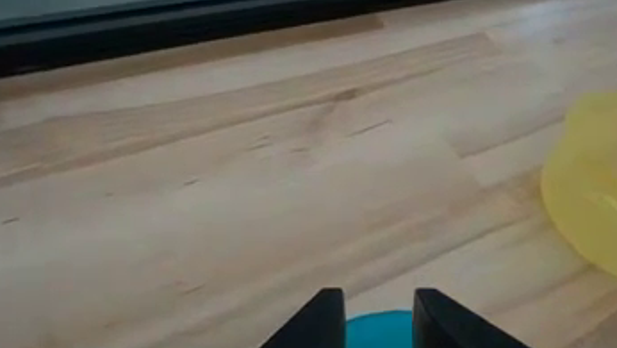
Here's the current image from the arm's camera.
> What's the distance from my viewpoint to the spot at pixel (x=93, y=268)?
It's 9.6 in away.
> Between the spot at pixel (x=280, y=245) and the spot at pixel (x=90, y=0), which is nearer the lens?
It looks like the spot at pixel (x=280, y=245) is nearer.
> Please determine whether the spot at pixel (x=364, y=25) is closer to the camera than the spot at pixel (x=557, y=168).
No.
> Can you tell how far the spot at pixel (x=275, y=150) is from the camera?
12.2 in from the camera.
> What is the distance between the camera and the spot at pixel (x=129, y=122)?
Around 11.8 in.
